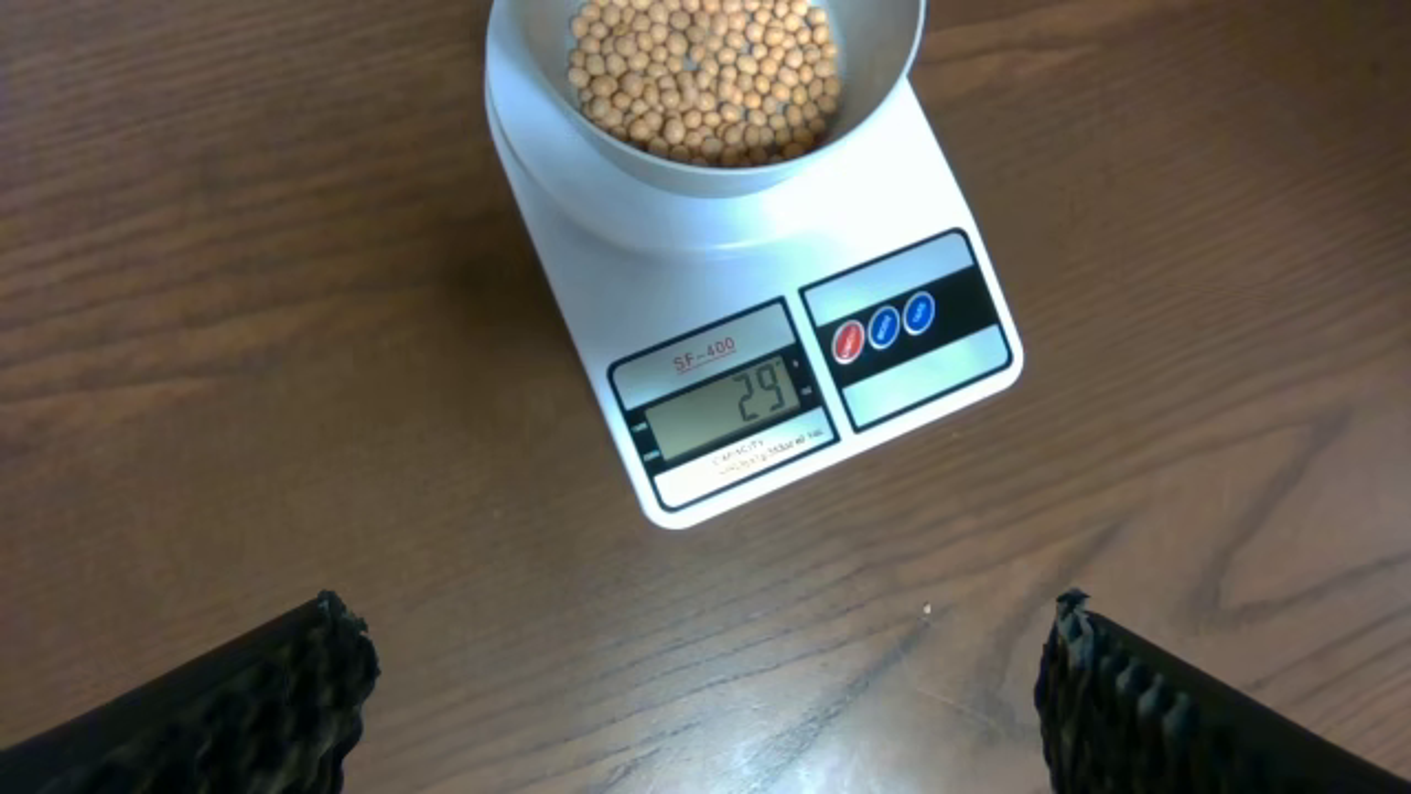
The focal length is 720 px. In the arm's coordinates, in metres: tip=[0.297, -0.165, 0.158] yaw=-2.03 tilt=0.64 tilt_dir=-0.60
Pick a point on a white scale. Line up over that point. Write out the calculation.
White scale: at (777, 353)
Going straight down, the gripper lands at: (662, 570)
Error right in the picture: about 0.037 m
Error up in the picture: about 0.075 m
Picture right, in the arm's axes = (cos(yaw), sin(yaw)) = (cos(-2.03), sin(-2.03)) = (-0.443, -0.896)
Picture up, in the arm's axes = (-sin(yaw), cos(yaw)) = (0.896, -0.443)
Move = error right * picture right + error up * picture up = 0.037 * (-0.443, -0.896) + 0.075 * (0.896, -0.443) = (0.051, -0.066) m
Target = tip + move = (0.297, -0.165) + (0.051, -0.066) = (0.348, -0.231) m
Length of the move = sqrt(0.051^2 + (-0.066)^2) = 0.083 m
Lined up before moving (within 0.02 m)? 0.083 >= 0.02, so no
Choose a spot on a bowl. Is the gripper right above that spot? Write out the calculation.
Bowl: at (885, 40)
Going straight down, the gripper lands at: (662, 570)
Error right in the picture: about 0.062 m
Error up in the picture: about 0.163 m
Picture right, in the arm's axes = (cos(yaw), sin(yaw)) = (cos(-2.03), sin(-2.03)) = (-0.443, -0.896)
Picture up, in the arm's axes = (-sin(yaw), cos(yaw)) = (0.896, -0.443)
Move = error right * picture right + error up * picture up = 0.062 * (-0.443, -0.896) + 0.163 * (0.896, -0.443) = (0.119, -0.128) m
Target = tip + move = (0.297, -0.165) + (0.119, -0.128) = (0.416, -0.293) m
Length of the move = sqrt(0.119^2 + (-0.128)^2) = 0.175 m
Lined up (within 0.02 m)? 0.175 >= 0.02, so no
